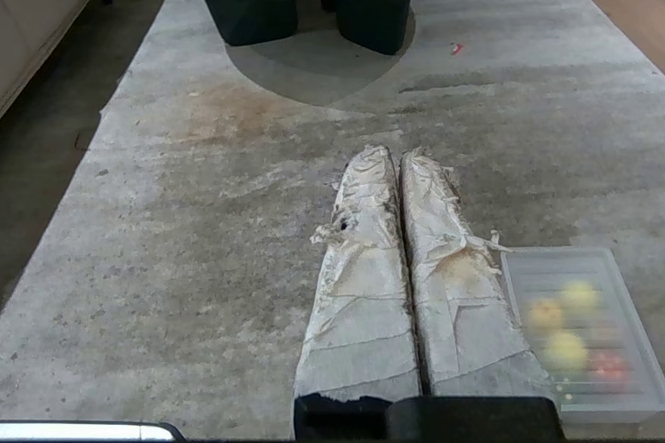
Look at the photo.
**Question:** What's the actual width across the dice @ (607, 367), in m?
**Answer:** I'd say 0.06 m.

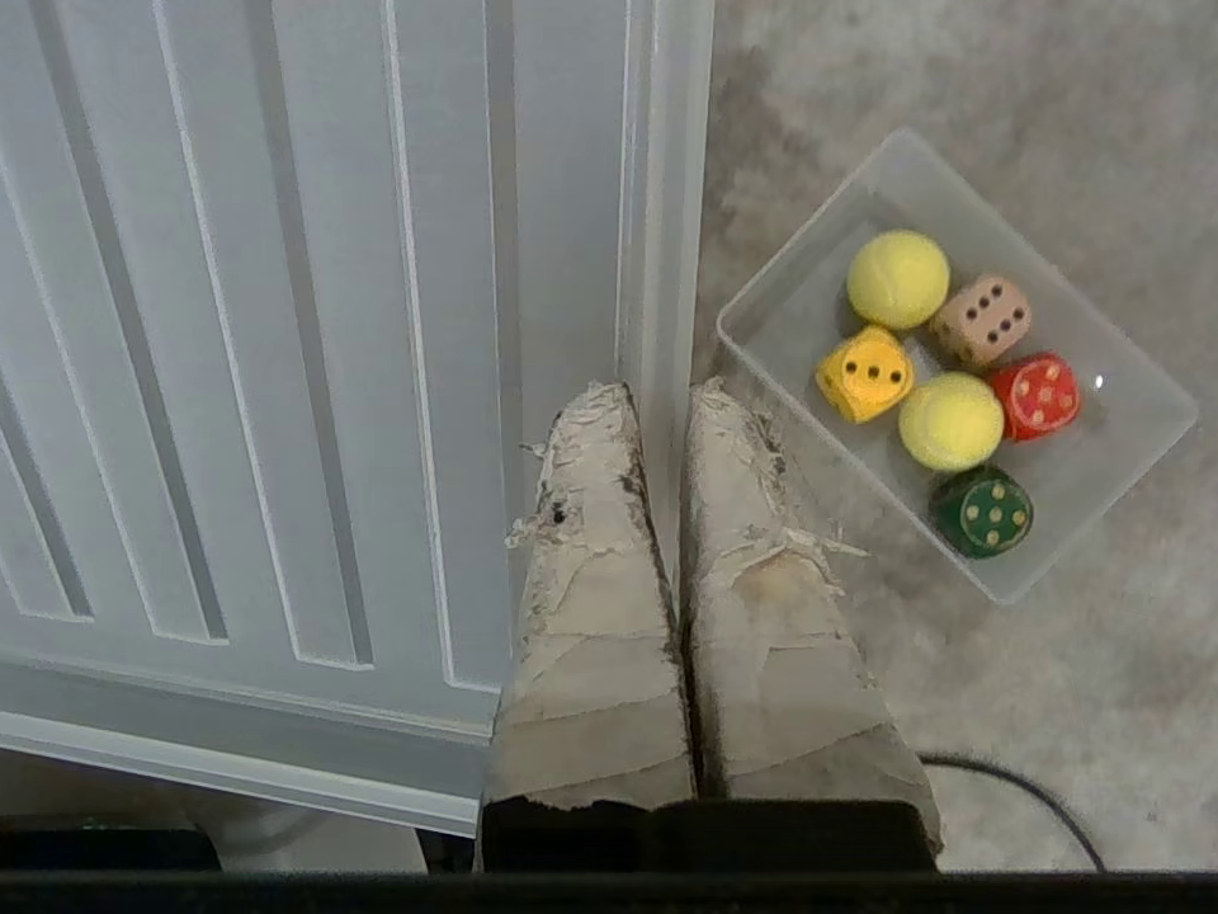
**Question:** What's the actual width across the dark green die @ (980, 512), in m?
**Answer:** I'd say 0.06 m.

